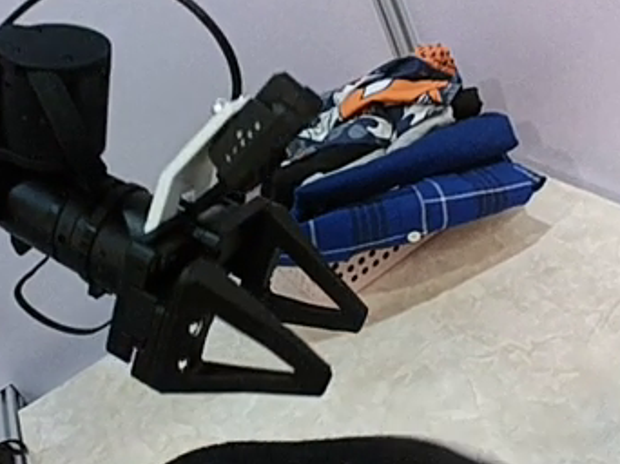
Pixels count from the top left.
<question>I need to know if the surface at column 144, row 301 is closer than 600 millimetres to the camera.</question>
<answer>yes</answer>
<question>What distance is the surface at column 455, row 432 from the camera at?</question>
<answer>507 millimetres</answer>
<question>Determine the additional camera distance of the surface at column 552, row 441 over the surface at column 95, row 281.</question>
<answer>160 millimetres</answer>
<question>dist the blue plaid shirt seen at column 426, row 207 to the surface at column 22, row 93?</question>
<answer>402 millimetres</answer>
